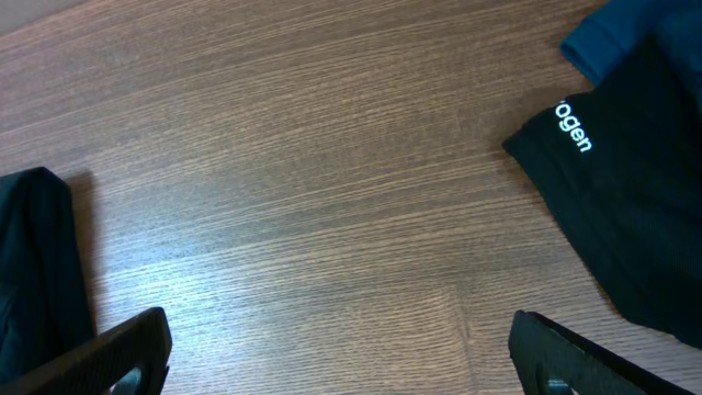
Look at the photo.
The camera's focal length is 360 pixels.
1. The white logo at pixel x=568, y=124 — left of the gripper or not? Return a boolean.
false
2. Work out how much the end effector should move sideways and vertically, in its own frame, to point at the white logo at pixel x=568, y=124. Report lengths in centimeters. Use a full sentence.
It's 11.5 centimeters right and 2.9 centimeters up in the gripper's frame.
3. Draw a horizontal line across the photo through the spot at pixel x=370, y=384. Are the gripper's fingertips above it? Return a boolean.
True.
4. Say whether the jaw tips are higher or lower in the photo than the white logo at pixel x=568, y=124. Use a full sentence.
In the photo, the jaw tips appear lower than the white logo at pixel x=568, y=124.
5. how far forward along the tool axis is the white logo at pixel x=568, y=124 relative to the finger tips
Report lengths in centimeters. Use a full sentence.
Along the tool axis, the white logo at pixel x=568, y=124 sits beyond the tool tip by 11.3 centimeters.
